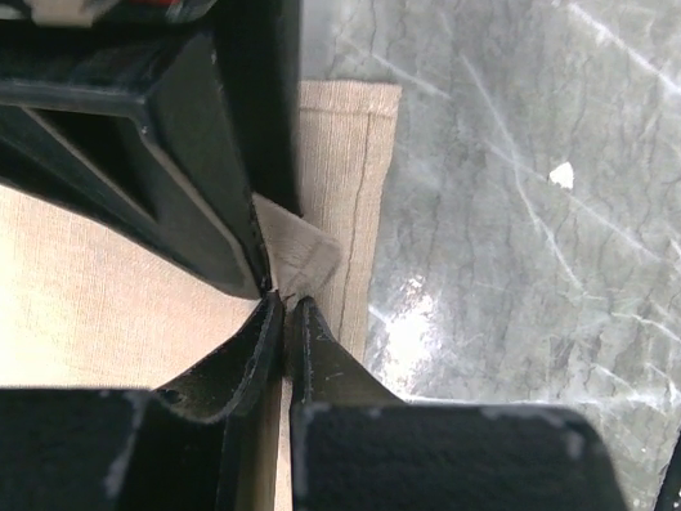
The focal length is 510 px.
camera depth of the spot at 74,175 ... 11 cm
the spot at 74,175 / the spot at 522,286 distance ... 15 cm
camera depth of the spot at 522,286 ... 19 cm
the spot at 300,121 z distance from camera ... 17 cm
